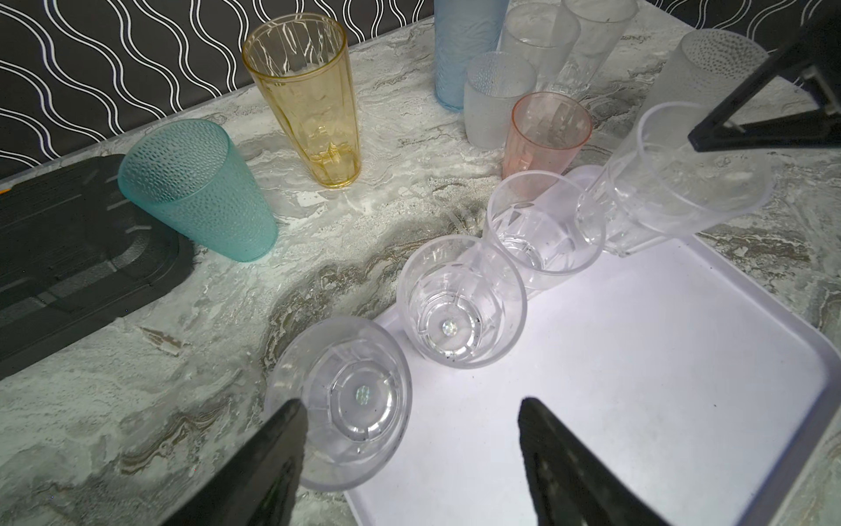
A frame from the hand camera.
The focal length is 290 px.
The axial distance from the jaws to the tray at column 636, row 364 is 12 cm.
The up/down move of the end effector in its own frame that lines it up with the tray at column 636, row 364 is 11 cm down.
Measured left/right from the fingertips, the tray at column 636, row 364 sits 19 cm to the right.
